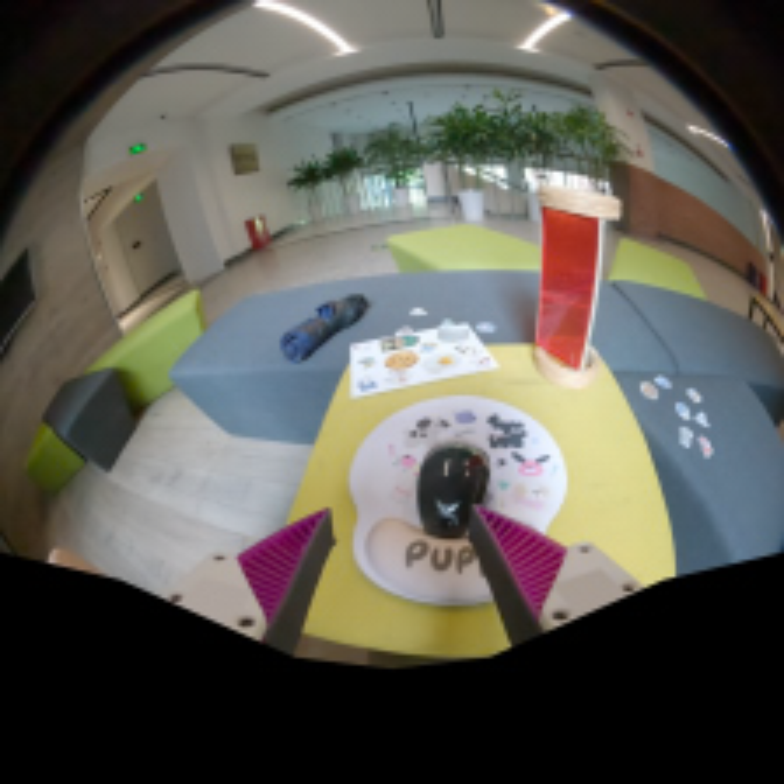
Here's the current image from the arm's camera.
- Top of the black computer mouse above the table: 4.5 centimeters.
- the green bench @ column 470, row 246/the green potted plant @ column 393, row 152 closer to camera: The green bench.
